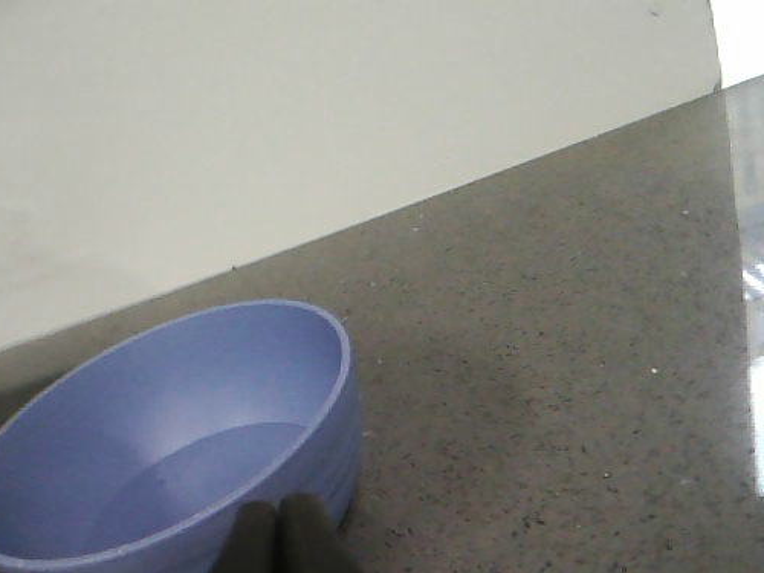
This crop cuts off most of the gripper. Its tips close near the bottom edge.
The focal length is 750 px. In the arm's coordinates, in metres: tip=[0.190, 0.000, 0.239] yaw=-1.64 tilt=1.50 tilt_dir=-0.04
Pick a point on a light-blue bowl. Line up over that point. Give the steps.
Light-blue bowl: at (103, 497)
Where the gripper would land: below the image
Error right in the image ≈ -0.114 m
Error up in the image ≈ 0.174 m
Image right, in the arm's axes = (cos(yaw), sin(yaw)) = (cos(-1.64), sin(-1.64)) = (-0.069, -0.998)
Image up, in the arm's axes = (-sin(yaw), cos(yaw)) = (0.998, -0.069)
Move = error right × image right + error up × image up = -0.114 × (-0.069, -0.998) + 0.174 × (0.998, -0.069) = (0.182, 0.102) m
Target = tip + move = (0.190, 0.000) + (0.182, 0.102) = (0.372, 0.102) m
Length of the move = √(0.182² + 0.102²) = 0.209 m
Lined up before moving (within 0.02 m)? 0.209 ≥ 0.02, so no
